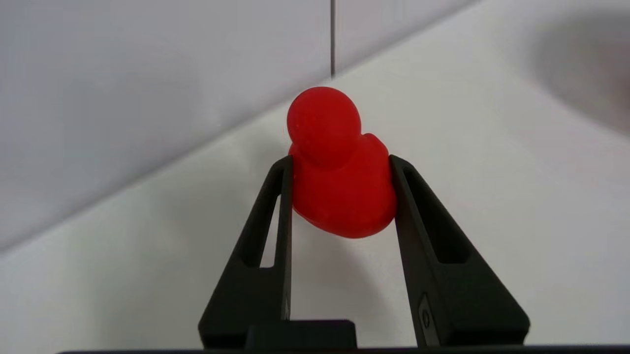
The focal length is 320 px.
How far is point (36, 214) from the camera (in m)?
0.191
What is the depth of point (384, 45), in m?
0.278
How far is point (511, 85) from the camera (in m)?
0.245
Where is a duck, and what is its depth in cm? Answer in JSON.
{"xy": [341, 184], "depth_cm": 11.4}
